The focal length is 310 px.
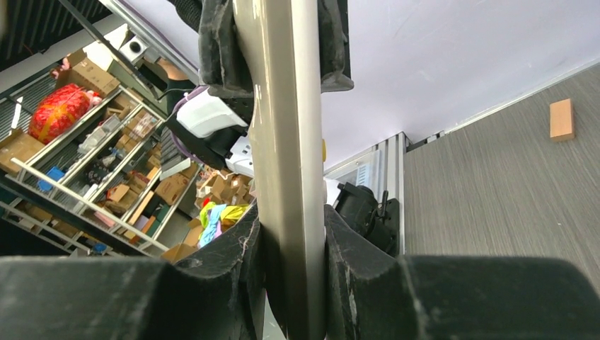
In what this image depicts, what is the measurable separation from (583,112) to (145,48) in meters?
0.852

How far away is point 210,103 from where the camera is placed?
0.379 metres

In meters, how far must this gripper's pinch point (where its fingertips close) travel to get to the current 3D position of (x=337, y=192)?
0.350

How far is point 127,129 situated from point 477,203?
3914 millimetres

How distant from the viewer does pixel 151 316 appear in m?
0.035

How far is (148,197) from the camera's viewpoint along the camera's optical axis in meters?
3.470

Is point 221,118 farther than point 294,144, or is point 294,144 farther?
point 221,118

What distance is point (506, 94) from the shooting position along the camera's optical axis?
2.056 feet

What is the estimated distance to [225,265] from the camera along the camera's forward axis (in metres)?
0.070

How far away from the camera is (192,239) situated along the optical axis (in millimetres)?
3221

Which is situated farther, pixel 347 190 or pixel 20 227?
pixel 20 227

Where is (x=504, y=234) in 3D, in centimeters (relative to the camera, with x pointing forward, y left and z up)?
(42.5, -28.4, -8.9)

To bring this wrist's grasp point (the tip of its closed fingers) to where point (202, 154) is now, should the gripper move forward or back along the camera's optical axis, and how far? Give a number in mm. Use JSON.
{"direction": "forward", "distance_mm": 360}

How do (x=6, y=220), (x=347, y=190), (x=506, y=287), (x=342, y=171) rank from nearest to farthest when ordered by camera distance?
(x=506, y=287), (x=347, y=190), (x=342, y=171), (x=6, y=220)

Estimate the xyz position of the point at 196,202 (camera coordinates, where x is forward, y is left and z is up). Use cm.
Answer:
(370.0, 127.7, -38.6)

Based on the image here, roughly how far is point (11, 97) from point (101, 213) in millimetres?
1576

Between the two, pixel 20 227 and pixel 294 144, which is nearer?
pixel 294 144

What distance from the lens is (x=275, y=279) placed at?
102 millimetres

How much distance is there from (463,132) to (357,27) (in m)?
0.296

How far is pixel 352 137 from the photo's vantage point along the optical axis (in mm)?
807

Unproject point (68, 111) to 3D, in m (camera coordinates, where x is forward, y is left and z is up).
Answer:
(3.084, 2.372, 0.605)

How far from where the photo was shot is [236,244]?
8.8cm

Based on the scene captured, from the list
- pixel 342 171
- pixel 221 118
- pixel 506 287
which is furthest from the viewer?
pixel 342 171

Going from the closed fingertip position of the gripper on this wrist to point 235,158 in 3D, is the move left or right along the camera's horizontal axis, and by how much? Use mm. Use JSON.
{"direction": "left", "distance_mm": 107}

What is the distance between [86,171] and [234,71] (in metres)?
3.926

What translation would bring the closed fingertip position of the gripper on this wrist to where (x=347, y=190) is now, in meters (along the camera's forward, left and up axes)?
(0.344, -0.076, -0.015)

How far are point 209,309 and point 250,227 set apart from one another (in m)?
0.050
